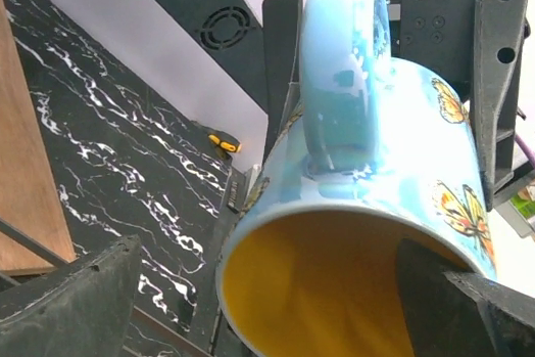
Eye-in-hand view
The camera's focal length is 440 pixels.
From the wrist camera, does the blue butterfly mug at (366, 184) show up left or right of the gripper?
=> right
